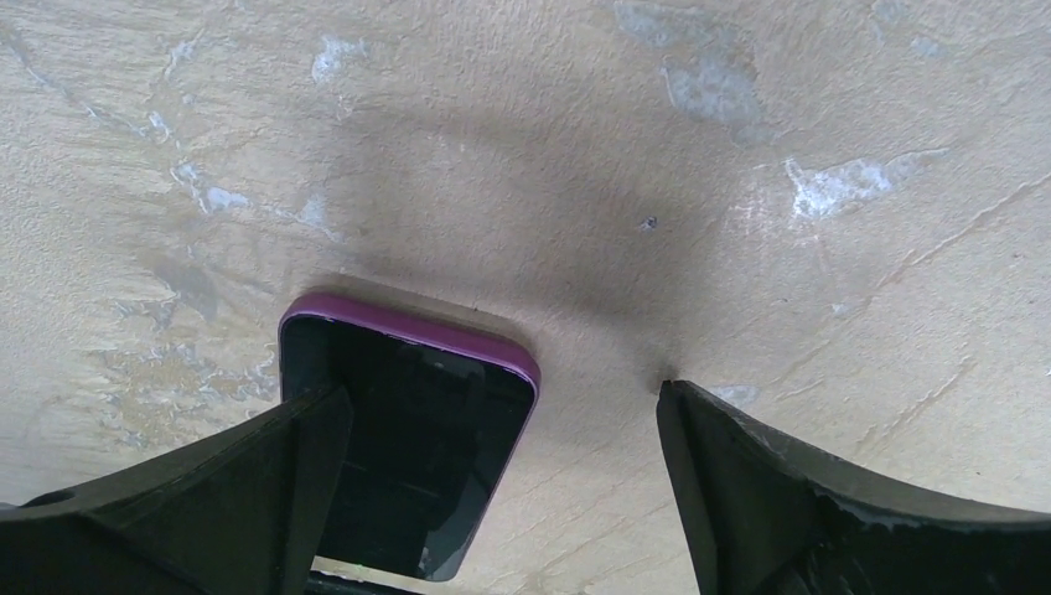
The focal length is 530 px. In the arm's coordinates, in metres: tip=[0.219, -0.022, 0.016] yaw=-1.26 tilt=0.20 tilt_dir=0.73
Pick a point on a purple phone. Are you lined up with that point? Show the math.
Purple phone: pixel (439, 381)
Going straight down, the gripper lands at: (505, 392)
Error right in the picture ~ -0.017 m
Error up in the picture ~ 0.006 m
Picture right, in the arm's axes = (cos(yaw), sin(yaw)) = (cos(-1.26), sin(-1.26)) = (0.306, -0.952)
Picture up, in the arm's axes = (-sin(yaw), cos(yaw)) = (0.952, 0.306)
Move = error right * picture right + error up * picture up = -0.017 * (0.306, -0.952) + 0.006 * (0.952, 0.306) = (0.001, 0.018) m
Target = tip + move = (0.219, -0.022) + (0.001, 0.018) = (0.220, -0.004) m
Distance to move = sqrt(0.001**2 + 0.018**2) = 0.018 m
Lined up (within 0.02 m)? 0.018 < 0.02, so yes
